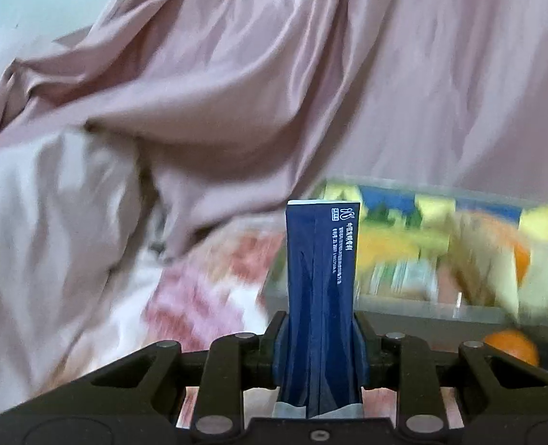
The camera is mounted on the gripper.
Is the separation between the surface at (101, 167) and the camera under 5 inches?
No.

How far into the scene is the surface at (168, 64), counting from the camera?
17.5 inches.

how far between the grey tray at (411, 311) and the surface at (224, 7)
17.4 inches.

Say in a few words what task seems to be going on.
Picking up or placing a packaged item

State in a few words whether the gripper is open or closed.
Closed on a dark blue package

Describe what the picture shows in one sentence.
A black gripper holds a tall, dark blue package with white print in front of a grey bin of colourful items, with pale pink and white fabric draped behind and to the left.

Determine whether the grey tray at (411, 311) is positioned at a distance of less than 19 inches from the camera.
Yes.

